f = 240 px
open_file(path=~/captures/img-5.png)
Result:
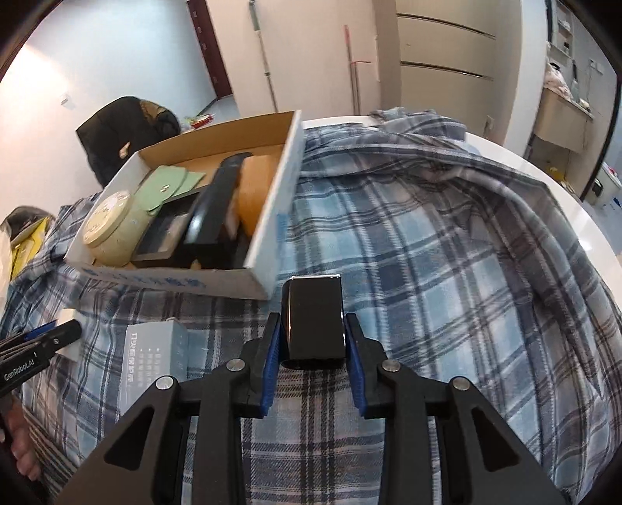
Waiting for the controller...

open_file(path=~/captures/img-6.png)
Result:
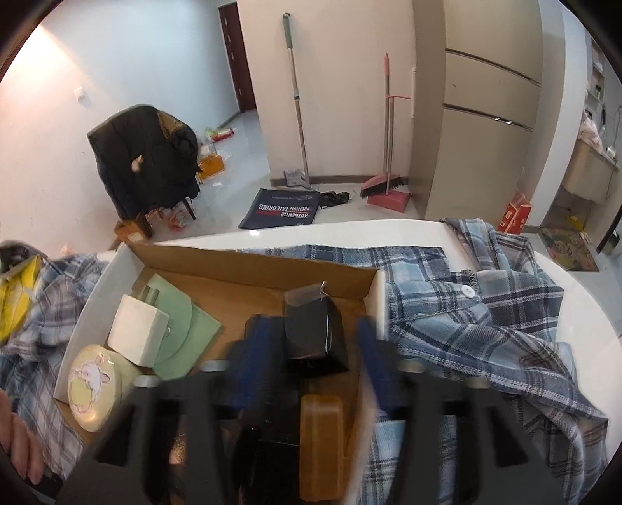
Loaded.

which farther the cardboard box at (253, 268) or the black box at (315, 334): The cardboard box
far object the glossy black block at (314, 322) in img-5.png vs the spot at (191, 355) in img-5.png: The spot at (191, 355) in img-5.png
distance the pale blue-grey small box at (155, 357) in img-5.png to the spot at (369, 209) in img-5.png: 18 cm
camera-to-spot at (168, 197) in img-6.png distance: 118 cm
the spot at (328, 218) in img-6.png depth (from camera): 137 cm
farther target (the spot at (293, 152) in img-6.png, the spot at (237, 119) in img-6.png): The spot at (237, 119) in img-6.png
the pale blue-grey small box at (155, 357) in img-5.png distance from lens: 11 cm
